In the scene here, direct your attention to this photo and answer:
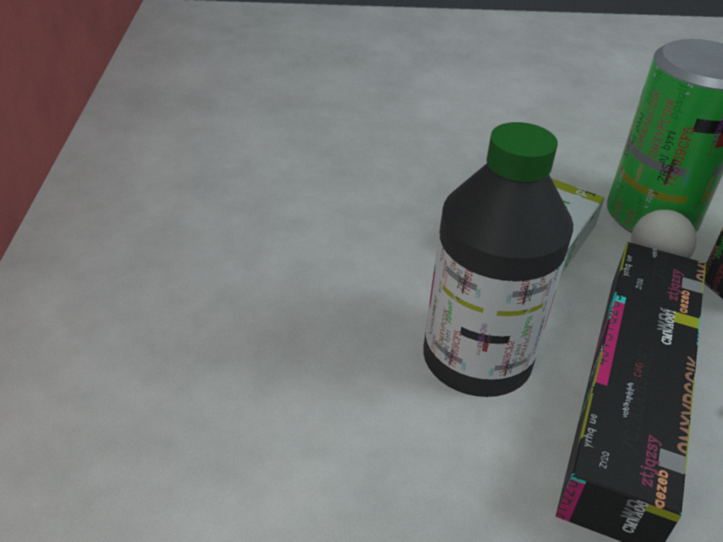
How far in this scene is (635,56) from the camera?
73.8 centimetres

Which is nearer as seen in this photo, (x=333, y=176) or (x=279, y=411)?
(x=279, y=411)

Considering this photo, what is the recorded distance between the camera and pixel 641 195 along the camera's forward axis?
1.603 ft

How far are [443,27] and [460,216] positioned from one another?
1.620 feet

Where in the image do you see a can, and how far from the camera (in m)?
(673, 137), 0.454 m

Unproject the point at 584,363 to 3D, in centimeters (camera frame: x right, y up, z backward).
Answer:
(12.8, -5.3, -41.7)

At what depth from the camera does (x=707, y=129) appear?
1.456ft

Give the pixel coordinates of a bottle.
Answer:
[498, 266]

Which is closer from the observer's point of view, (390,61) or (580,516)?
(580,516)

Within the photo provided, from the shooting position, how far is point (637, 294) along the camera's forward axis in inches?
16.17

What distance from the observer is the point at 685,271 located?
16.84 inches

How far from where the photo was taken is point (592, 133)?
61.6 centimetres

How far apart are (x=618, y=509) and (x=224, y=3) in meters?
0.676

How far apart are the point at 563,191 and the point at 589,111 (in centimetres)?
17.8

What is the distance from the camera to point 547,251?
333 millimetres

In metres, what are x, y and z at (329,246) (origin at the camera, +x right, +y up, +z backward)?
(-0.022, 0.016, -0.488)

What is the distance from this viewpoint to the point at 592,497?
1.059ft

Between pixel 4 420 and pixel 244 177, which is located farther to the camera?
pixel 244 177

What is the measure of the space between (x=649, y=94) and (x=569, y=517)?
0.889ft
